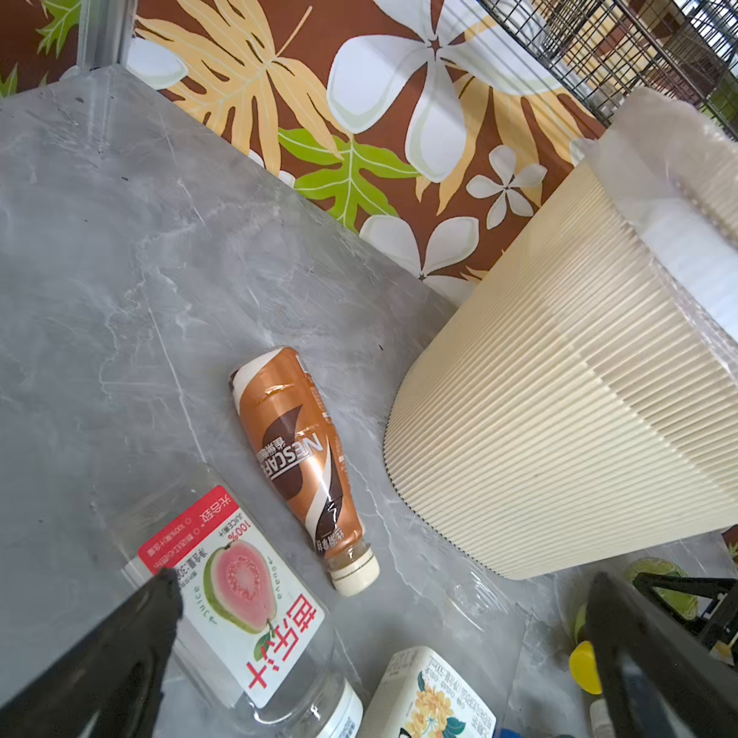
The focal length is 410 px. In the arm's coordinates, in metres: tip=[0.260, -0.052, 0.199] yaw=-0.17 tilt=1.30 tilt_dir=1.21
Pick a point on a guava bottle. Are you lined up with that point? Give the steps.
Guava bottle: at (254, 644)
Where the gripper would land if it went straight down: (167, 703)
Gap right in the picture ≈ 0.023 m
Gap up in the picture ≈ 0.019 m
Picture right, in the arm's axes = (cos(yaw), sin(yaw)) = (cos(-0.17), sin(-0.17)) = (0.986, -0.169)
Picture up, in the arm's axes = (-sin(yaw), cos(yaw)) = (0.169, 0.986)
Move = gap right · picture right + gap up · picture up = 0.023 · (0.986, -0.169) + 0.019 · (0.169, 0.986) = (0.026, 0.015) m
New position = tip + move = (0.260, -0.052) + (0.026, 0.015) = (0.286, -0.037) m
Length of the move = √(0.026² + 0.015²) = 0.030 m
Lined up (within 0.02 m)? 0.030 ≥ 0.02, so no
